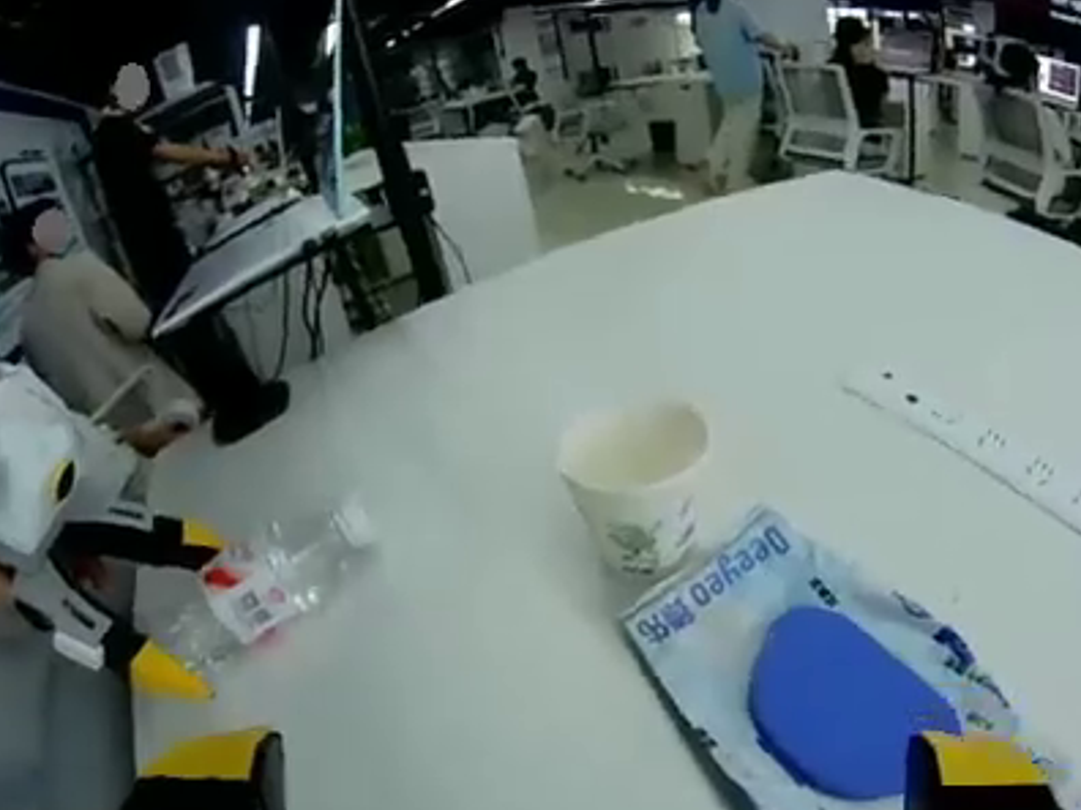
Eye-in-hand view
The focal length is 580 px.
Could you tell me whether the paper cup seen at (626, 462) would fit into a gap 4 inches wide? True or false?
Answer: True.
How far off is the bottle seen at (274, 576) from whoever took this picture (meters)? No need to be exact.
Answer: 0.30 meters.
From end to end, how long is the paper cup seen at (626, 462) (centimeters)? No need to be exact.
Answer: 8 centimeters.
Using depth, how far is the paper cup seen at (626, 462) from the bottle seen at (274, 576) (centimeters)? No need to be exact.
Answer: 21 centimeters.
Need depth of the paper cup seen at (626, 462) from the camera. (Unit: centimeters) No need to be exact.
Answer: 29 centimeters.
